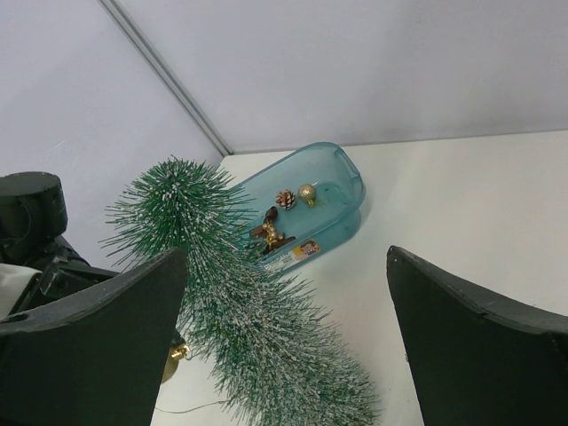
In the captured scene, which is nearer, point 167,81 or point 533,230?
point 533,230

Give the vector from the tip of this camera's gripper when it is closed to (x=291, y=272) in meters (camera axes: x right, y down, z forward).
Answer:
(0.008, 0.090, 0.491)

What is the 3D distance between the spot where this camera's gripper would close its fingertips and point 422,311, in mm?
61

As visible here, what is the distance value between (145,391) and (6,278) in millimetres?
228

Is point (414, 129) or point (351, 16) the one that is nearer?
point (351, 16)

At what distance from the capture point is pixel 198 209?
6.93 inches

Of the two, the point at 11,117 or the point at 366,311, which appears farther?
the point at 11,117

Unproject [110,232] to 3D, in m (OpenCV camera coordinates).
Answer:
(-0.444, 0.045, 0.862)

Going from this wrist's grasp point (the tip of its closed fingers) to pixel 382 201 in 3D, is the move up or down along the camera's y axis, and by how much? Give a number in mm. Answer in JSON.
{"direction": "up", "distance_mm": 43}

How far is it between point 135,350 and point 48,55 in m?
0.88

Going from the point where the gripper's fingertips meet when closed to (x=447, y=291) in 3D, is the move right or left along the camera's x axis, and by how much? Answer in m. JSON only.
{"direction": "right", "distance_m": 0.044}

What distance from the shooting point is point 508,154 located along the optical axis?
1.899 ft

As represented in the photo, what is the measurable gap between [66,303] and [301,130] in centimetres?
82.8

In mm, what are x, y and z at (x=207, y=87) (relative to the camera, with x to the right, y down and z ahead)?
(-211, -334, 905)

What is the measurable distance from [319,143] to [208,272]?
0.56 m

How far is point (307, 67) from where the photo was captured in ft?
2.35

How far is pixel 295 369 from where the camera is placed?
28.3 cm

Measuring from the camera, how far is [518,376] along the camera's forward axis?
0.211 feet

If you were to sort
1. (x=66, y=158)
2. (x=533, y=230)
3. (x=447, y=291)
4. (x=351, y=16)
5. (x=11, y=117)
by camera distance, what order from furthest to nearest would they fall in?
(x=66, y=158) → (x=11, y=117) → (x=351, y=16) → (x=533, y=230) → (x=447, y=291)

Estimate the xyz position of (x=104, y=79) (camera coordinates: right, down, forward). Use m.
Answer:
(-0.440, -0.325, 0.824)

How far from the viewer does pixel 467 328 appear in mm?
82

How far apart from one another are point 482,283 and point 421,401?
0.41 meters

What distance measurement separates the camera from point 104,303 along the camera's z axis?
3.37 inches

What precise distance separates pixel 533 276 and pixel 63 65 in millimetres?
963

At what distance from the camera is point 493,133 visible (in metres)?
0.64

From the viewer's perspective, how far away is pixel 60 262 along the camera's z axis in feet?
0.96

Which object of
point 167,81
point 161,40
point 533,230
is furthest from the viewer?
point 167,81
